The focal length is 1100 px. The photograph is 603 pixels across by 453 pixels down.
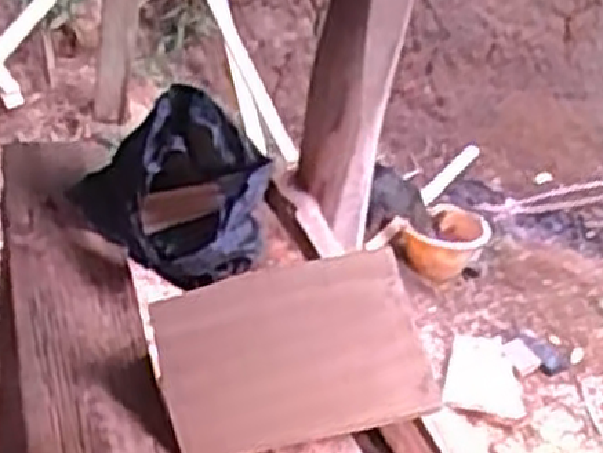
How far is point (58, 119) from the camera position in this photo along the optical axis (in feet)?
8.758

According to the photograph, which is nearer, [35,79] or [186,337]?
[186,337]

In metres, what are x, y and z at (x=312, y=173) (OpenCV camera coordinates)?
(0.015, -0.076, 1.582)

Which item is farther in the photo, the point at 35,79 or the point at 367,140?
the point at 35,79

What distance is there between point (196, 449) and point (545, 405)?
177.1cm

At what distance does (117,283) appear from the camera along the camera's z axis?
1.341 m

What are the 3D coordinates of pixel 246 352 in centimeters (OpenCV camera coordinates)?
(-6.0, 13.6, 119.1)

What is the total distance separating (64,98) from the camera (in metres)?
2.684

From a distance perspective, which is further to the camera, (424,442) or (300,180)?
(300,180)

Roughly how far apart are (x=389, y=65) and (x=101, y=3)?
1.383 metres

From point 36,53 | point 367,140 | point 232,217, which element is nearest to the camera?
point 232,217

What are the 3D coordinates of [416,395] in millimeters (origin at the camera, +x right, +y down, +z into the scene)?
(120, 178, 1186)

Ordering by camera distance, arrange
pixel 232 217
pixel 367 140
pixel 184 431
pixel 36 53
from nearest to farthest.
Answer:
1. pixel 184 431
2. pixel 232 217
3. pixel 367 140
4. pixel 36 53

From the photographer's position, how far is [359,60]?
1.419 meters

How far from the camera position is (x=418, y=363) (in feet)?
3.929

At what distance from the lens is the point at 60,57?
2.709 m

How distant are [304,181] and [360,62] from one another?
233mm

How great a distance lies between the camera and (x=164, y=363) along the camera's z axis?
3.880ft

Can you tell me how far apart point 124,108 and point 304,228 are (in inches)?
49.18

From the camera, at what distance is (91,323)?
128.0 cm

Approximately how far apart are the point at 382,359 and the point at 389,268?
0.109 metres

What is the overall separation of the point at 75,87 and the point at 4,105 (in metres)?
0.182

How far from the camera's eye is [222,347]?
3.904ft
